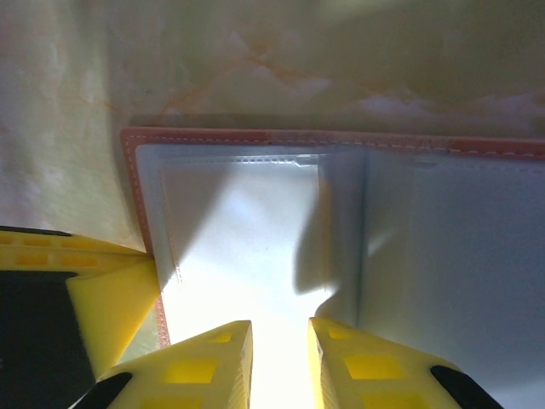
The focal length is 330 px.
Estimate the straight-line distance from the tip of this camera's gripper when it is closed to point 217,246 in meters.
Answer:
0.033

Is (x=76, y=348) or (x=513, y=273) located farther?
(x=76, y=348)

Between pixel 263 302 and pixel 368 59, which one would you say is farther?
pixel 263 302

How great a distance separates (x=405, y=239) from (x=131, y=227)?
0.345 feet

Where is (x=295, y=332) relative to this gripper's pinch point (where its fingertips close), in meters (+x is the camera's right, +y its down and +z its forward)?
(0.005, 0.003, 0.010)

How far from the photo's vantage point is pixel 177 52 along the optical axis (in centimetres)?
9.8

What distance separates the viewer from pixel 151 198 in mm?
116

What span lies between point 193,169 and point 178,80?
2.8 cm

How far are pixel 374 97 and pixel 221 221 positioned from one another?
0.181 ft

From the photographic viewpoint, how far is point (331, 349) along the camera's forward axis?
0.234 feet

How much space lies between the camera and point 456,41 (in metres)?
0.067

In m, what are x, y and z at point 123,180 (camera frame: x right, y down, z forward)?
(-0.058, -0.010, 0.127)

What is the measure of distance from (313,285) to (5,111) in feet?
0.524

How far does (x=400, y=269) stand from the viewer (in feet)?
0.270

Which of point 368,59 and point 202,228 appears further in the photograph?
point 202,228

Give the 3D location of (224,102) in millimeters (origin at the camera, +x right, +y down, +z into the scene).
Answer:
(-15, -30, 96)

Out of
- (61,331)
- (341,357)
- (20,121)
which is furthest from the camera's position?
(20,121)

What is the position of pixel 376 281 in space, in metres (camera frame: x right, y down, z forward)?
(0.027, 0.020, 0.087)

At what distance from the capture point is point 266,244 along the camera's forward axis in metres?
0.096

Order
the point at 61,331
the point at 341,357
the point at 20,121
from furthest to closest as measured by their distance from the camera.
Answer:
the point at 20,121, the point at 61,331, the point at 341,357

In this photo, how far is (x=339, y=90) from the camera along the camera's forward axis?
0.264 ft

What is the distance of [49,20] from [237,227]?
0.103 meters

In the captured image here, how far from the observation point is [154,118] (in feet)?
0.362

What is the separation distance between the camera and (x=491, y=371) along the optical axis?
0.080 meters

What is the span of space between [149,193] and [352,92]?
7.6 centimetres

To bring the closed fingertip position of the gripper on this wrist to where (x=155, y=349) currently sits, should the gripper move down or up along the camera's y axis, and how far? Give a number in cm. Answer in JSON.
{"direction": "down", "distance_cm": 3.2}

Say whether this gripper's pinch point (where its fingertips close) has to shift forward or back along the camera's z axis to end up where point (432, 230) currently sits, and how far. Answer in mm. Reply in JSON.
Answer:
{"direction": "back", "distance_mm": 17}
